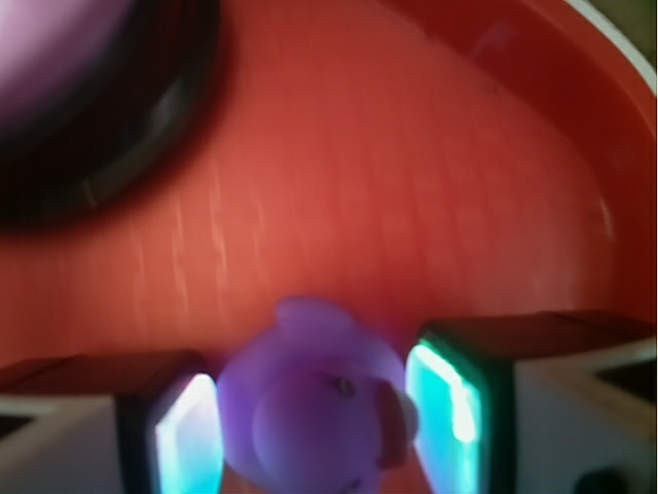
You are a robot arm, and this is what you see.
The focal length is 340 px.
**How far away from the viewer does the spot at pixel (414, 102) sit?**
8.8 cm

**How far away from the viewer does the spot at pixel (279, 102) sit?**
8.9 cm

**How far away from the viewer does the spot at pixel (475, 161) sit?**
8.7 cm

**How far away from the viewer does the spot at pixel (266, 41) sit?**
8.9 cm

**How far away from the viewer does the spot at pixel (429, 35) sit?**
9.0 cm

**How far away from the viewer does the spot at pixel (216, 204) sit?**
8.6 cm

